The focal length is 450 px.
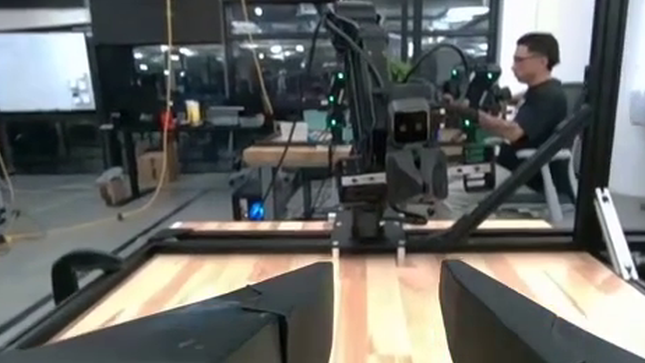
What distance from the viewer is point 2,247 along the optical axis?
3.389m

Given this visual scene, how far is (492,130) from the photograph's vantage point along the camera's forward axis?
237.2cm

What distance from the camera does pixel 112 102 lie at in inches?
170.34

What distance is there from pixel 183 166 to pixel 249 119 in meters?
1.521

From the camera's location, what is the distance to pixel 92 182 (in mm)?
5224

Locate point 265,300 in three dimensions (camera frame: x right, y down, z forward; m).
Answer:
(-0.010, 0.021, 0.079)

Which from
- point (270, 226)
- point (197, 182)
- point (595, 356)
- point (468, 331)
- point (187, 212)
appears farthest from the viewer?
point (197, 182)

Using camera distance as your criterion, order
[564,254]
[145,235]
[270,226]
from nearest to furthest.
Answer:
1. [564,254]
2. [270,226]
3. [145,235]

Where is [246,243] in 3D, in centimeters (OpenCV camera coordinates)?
(-13.1, 10.8, 78.8)

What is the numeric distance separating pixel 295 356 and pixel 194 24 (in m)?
4.569

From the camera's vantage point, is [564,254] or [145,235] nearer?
[564,254]

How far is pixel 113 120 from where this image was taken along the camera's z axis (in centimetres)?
431.4

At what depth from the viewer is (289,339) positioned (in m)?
0.068

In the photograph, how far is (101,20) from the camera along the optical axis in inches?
167.41

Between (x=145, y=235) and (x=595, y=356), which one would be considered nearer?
(x=595, y=356)

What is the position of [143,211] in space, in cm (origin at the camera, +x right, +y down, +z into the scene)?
(-161.7, 27.5, 415.3)

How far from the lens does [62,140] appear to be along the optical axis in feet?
16.204

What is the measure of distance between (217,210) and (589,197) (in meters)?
3.526

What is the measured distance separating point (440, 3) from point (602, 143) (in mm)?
3891

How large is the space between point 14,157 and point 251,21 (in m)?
2.961

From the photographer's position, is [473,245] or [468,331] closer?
[468,331]

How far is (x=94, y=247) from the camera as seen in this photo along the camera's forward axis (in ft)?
11.001

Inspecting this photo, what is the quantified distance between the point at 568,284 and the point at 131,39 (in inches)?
175.20
